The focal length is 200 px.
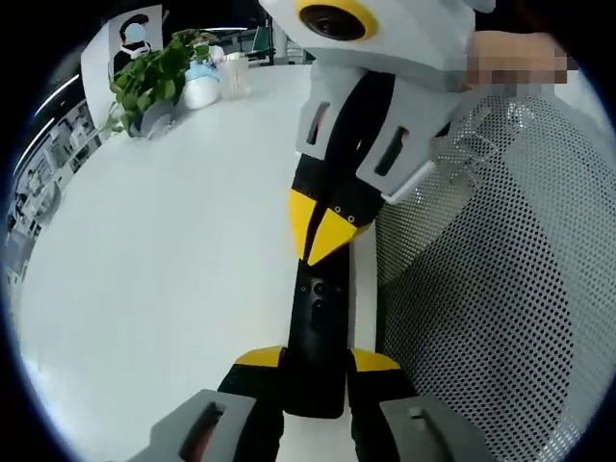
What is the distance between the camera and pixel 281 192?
0.677 ft

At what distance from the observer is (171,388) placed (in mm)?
98

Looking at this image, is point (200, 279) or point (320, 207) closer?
point (320, 207)

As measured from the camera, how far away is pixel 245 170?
0.226 metres

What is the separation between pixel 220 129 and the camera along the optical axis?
29.6 centimetres

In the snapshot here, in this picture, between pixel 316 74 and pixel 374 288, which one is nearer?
pixel 316 74

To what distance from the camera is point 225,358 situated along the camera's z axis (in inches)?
4.71

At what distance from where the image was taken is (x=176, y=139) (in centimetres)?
29.1

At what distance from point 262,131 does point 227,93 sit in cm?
30.9

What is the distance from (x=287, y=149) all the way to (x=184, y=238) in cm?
17.4

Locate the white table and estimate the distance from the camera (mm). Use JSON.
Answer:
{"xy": [172, 251], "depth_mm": 162}

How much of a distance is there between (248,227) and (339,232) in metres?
0.099

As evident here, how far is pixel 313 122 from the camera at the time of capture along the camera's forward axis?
0.107 meters

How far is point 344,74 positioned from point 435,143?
2.48 inches

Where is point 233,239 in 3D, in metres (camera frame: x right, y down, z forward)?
(-0.077, -0.006, 0.174)

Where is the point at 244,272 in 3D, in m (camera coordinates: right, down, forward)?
(-0.059, 0.022, 0.157)

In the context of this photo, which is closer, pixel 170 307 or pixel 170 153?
pixel 170 307

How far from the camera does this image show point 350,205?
4.37 inches
